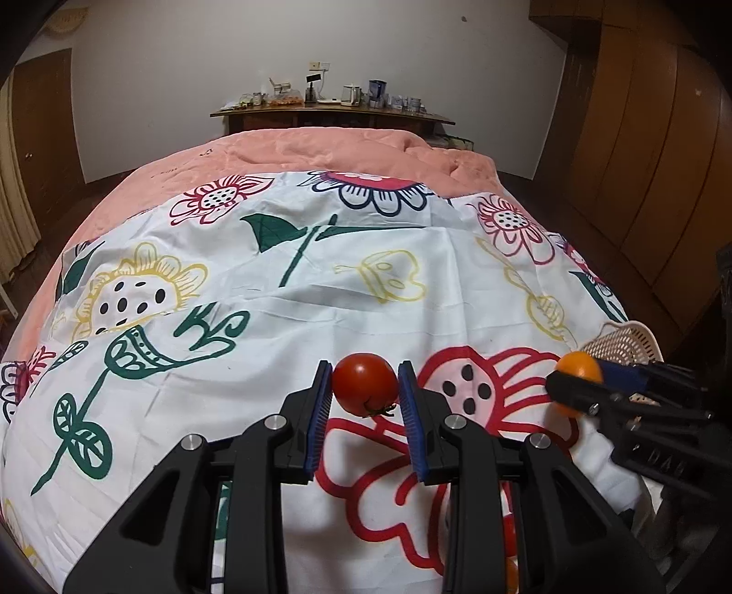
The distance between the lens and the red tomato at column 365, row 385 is 4.3 inches.
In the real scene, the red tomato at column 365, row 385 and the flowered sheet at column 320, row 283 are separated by 5.1 inches, point to point.
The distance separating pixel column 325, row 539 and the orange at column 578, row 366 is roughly 6.6 inches.
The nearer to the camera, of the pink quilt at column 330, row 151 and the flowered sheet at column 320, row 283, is the flowered sheet.
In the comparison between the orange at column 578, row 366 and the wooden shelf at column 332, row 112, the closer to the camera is the orange.
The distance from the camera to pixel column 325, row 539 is 3.9 inches.
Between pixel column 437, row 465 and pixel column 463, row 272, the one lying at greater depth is pixel column 463, row 272.
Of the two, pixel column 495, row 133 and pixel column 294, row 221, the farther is pixel column 495, row 133.
